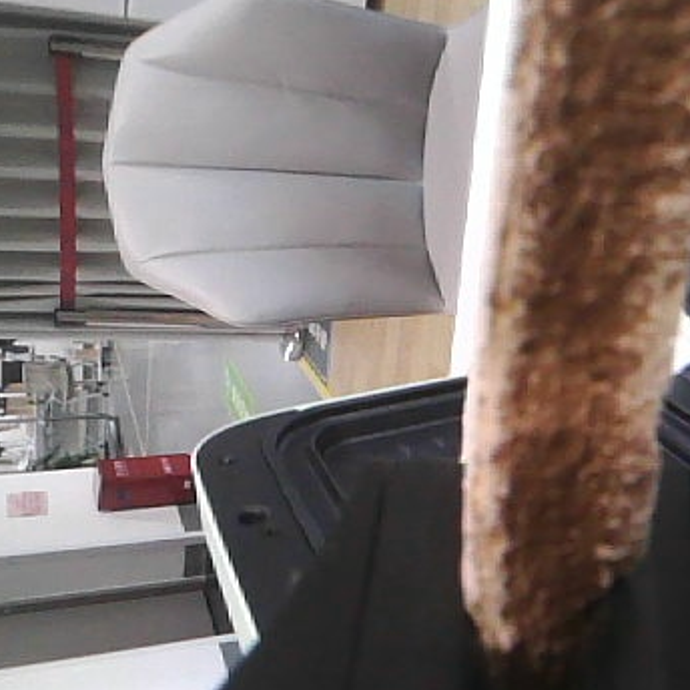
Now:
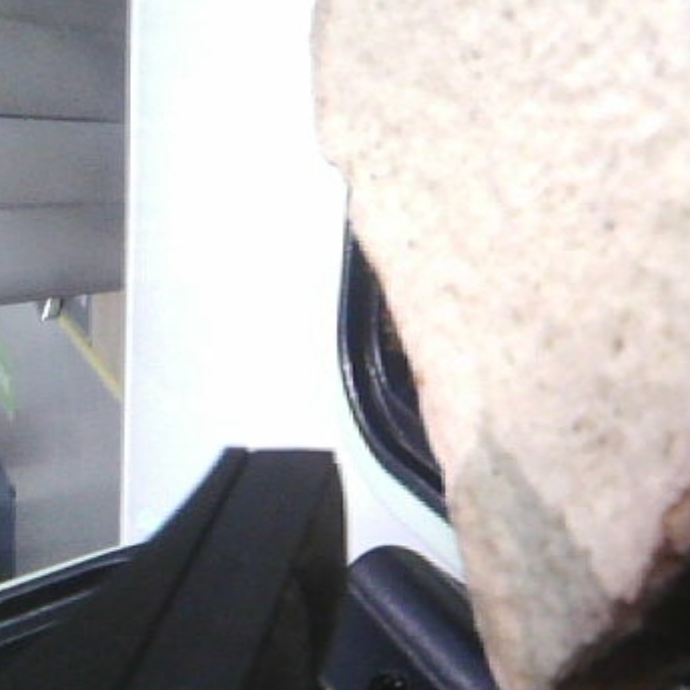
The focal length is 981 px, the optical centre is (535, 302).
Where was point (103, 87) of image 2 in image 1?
[383, 150]
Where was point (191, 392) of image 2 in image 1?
hidden
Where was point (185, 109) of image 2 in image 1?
hidden
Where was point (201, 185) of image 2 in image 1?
hidden
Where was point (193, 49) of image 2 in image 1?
hidden
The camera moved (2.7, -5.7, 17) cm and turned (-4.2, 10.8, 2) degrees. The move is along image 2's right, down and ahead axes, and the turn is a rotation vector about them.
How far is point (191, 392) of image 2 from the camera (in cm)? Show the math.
Same point in image 1: hidden, so can't triangulate
Depth by eye ≈ 44.2 cm
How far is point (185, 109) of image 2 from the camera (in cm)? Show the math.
Same point in image 1: hidden, so can't triangulate
Depth by eye ≈ 42.2 cm
